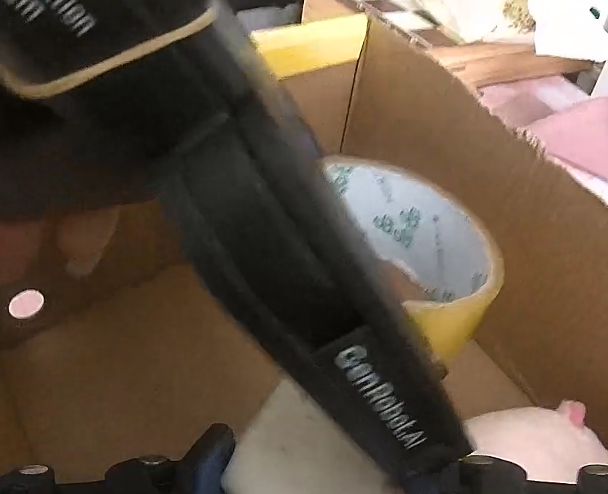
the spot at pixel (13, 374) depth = 0.22 m
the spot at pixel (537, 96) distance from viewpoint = 0.44 m
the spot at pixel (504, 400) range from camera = 0.23 m
